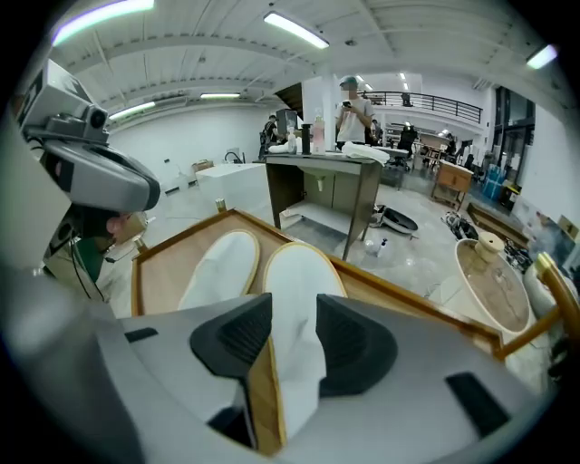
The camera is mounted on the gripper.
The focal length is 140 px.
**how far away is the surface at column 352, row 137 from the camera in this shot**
About 138cm.

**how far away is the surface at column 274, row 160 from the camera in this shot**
About 94cm.

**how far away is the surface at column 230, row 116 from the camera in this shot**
About 358cm.

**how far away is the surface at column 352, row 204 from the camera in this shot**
About 115cm.

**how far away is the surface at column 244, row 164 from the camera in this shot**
About 200cm.

